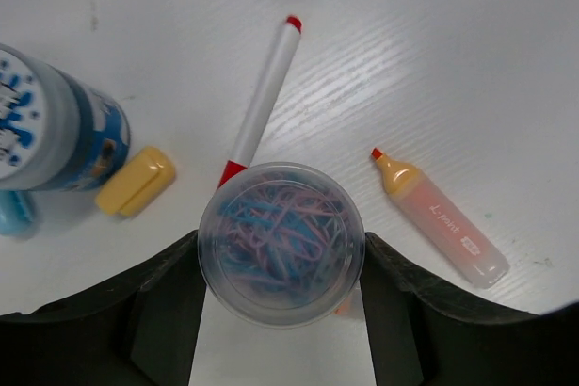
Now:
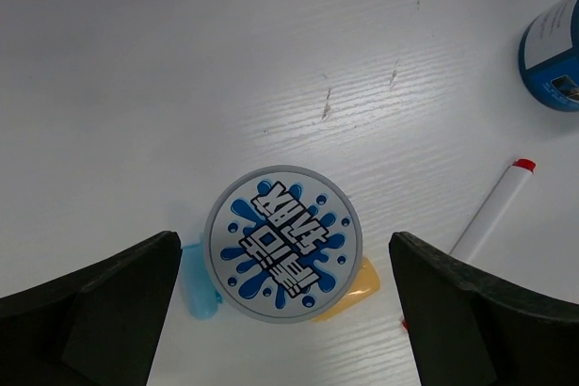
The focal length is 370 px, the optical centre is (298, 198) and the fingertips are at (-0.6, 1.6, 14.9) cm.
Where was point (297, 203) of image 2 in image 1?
out of view
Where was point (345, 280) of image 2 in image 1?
[42, 135]
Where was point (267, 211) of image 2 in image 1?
out of view
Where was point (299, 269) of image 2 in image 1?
[1, 133]
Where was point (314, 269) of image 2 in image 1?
[14, 130]
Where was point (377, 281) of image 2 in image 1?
[171, 169]
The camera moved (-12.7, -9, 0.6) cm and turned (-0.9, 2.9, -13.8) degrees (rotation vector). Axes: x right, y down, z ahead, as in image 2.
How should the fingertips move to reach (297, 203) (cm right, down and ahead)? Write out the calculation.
Same point in image 1: out of view, so can't triangulate
Depth by eye: about 14.4 cm
Right of the camera = (x - centre x) * depth / focal length = (297 - 298) * 14.4 / 370 = 0.0 cm
Down from the camera = (y - centre y) * depth / focal length = (203 - 198) * 14.4 / 370 = 0.2 cm
Offset = (right, down, depth) - fingertips = (0.0, 0.2, 14.4) - (-0.6, 1.6, 14.9) = (0.6, -1.4, -0.5) cm
Between the fingers? maybe
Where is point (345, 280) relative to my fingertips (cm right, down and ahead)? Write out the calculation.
Same point in image 1: (42, 135)
Lens distortion: small
With the camera's turn undone = (42, 135) rotated by (0.9, -2.9, 13.8) degrees = (37, 63)
Disparity in x = 37 - 345 = -308 px
Pixels from centre = 37 - 298 = -261 px
Depth = (focal length * move right - pixels from centre * move ahead) / disparity = (370 * (-12.7) - (-261) * 0.6) / (-308) = (-4699 - (-156.6)) / (-308) = -4542.4 / (-308) = 14.7 cm
Right of the camera = (x - centre x) * depth / focal length = (345 - 298) * 14.7 / 370 = 1.9 cm
Down from the camera = (y - centre y) * depth / focal length = (280 - 198) * 14.7 / 370 = 3.3 cm
Offset = (right, down, depth) - fingertips = (1.9, 3.3, 14.7) - (-0.6, 1.6, 14.9) = (2.5, 1.7, -0.2) cm
Between the fingers? maybe
